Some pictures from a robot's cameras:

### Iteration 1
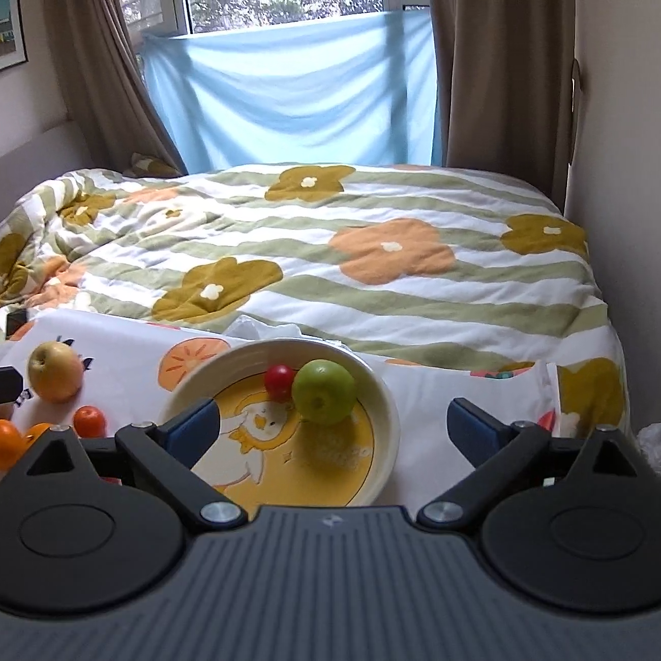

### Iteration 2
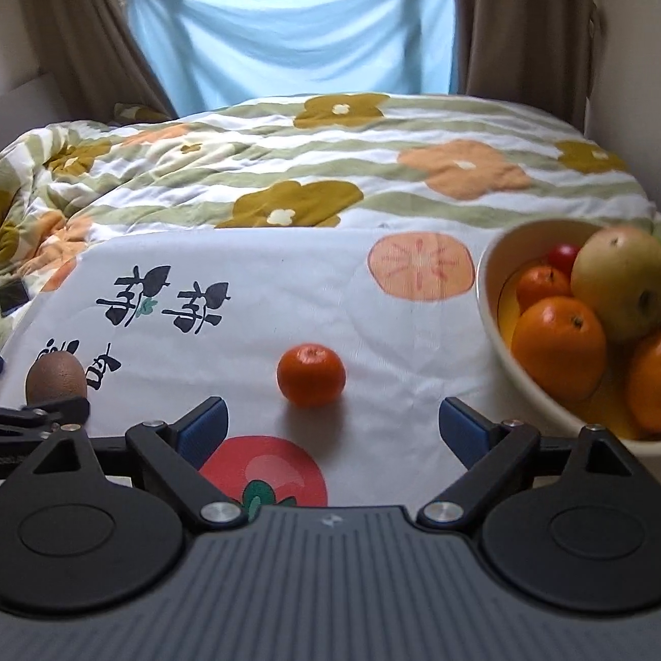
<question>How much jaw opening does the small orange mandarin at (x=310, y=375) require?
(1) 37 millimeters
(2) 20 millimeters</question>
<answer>1</answer>
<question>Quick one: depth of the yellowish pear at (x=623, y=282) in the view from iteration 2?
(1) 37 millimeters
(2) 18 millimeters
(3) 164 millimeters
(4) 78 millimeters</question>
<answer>3</answer>
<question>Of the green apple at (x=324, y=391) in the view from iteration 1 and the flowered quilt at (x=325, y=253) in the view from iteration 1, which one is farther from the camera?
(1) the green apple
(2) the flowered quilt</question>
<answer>2</answer>
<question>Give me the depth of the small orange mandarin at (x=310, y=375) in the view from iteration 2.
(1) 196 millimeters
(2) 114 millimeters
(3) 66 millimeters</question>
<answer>1</answer>
